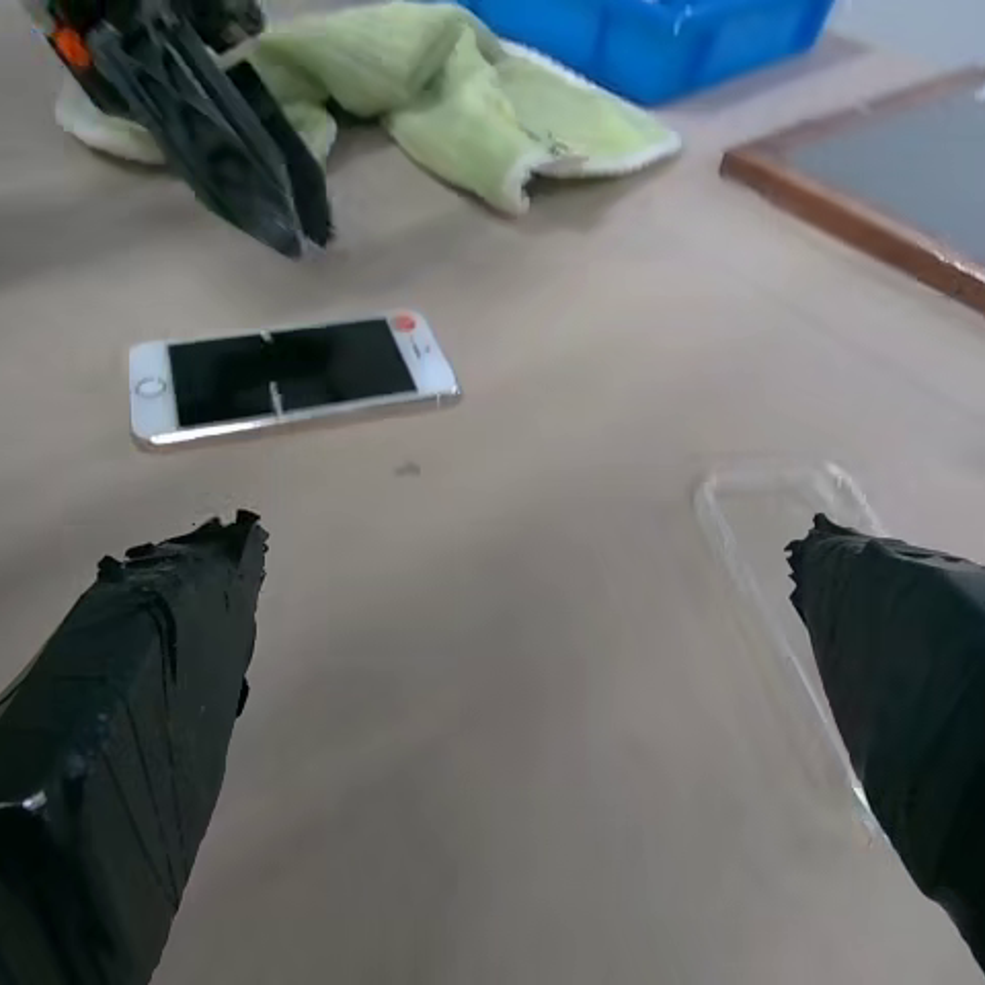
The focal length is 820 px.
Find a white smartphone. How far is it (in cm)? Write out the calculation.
Position in the image: (214, 388)
Opposite edges: (131, 398), (442, 353)
Apparent size = √((442 - 131)² + (398 - 353)²) = 314 px
Actual size ≈ 11.5 cm
Depth = focal length · actual size / apparent size = 820 · 11.5 / 314 = 30.0 cm
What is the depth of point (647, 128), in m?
0.468
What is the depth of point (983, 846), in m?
0.064
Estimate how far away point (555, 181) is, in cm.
43.8
